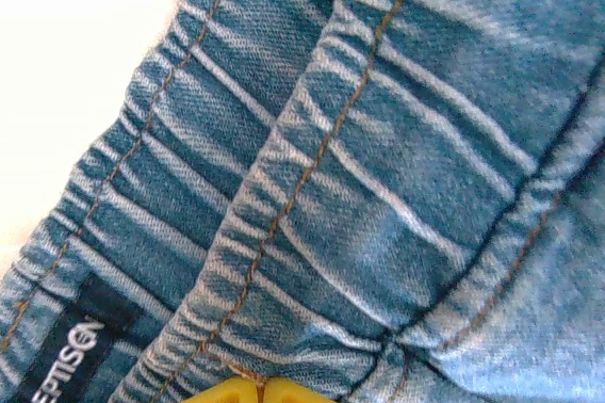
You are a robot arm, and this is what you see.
Cropping away the half of the image without the gathered denim at column 403, row 202, which half would be kept, right or left?
right
If this photo were printed as a transparency, would the gathered denim at column 403, row 202 appear on the right or left when viewed face-down?
left
Plotting raw top-origin pixel (x, y) centers on a standard y-up chart, which point sits nearer the chart's bottom, the gathered denim at column 403, row 202 or the dark label at column 67, row 367?
the gathered denim
Would the dark label at column 67, row 367 survive a crop that discards everything to the left of the gripper?
no
If this image were projected onto a see-through screen, is the dark label at column 67, row 367 on the left or right for viewers behind the screen?
right
